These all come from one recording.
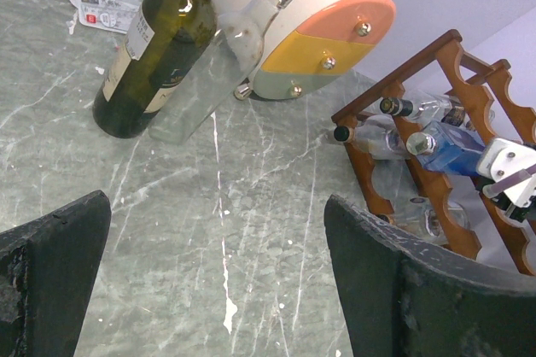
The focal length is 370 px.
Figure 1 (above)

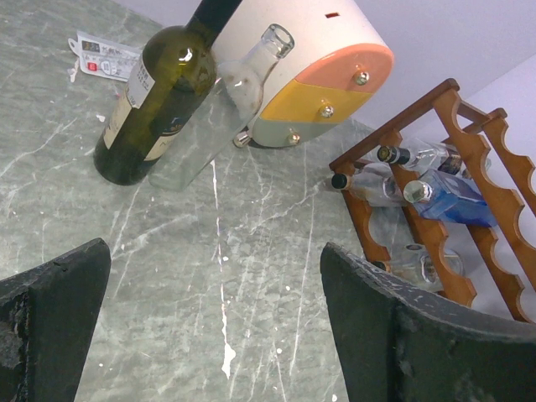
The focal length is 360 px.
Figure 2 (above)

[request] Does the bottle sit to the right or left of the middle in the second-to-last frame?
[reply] left
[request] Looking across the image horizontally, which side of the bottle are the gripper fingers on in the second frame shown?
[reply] right
